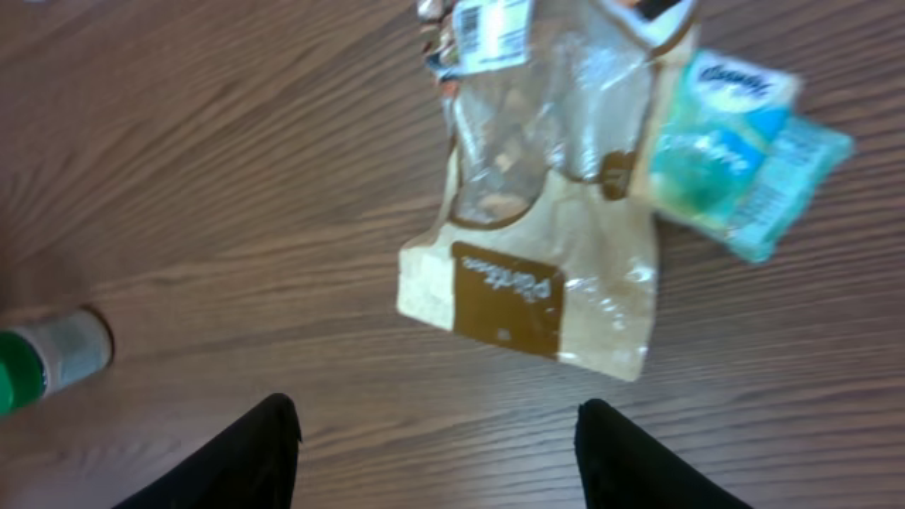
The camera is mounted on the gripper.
With depth held fixed, what translation aligns the gripper with the packet located at [743, 149]?
A) 0.13 m right, 0.03 m down
B) 0.13 m left, 0.03 m up
C) 0.13 m right, 0.03 m up
D) 0.13 m left, 0.03 m down
C
Where does the bag located at [545, 255] sit, left or right, with respect to the gripper?
A) left
B) right
B
What depth does the camera see the bag located at [545, 255] at?
A) 0.07 m
B) 0.24 m
C) 0.46 m
D) 0.12 m
B
What is the depth gap between the gripper fingertips and the packet located at [743, 149], along the approach direction only?
A) 0.07 m
B) 0.13 m
B
